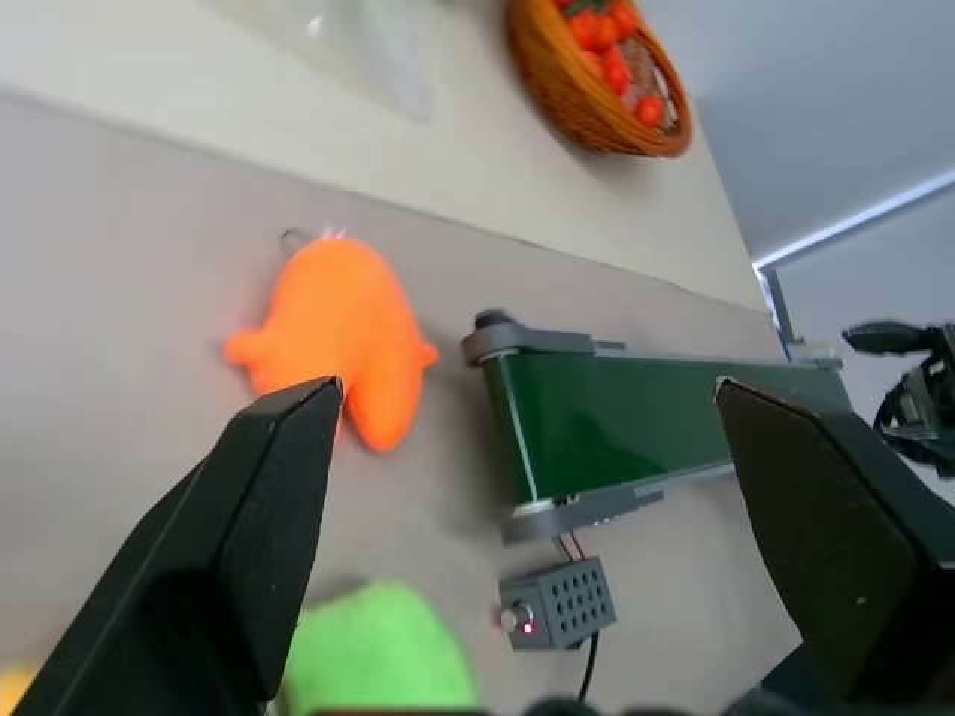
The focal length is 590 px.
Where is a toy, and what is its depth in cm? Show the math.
Position in the image: (339, 319)
Opposite edges: (274, 290), (417, 400)
Size in pixels = sqrt((417 - 274)**2 + (400 - 290)**2) = 180 px
True size ~ 8.7 cm
Distance = focal length * true size / size in pixels = 590 * 8.7 / 180 = 28.5 cm
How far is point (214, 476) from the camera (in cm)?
6.8
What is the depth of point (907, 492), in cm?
6.5
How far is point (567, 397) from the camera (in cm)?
33.2
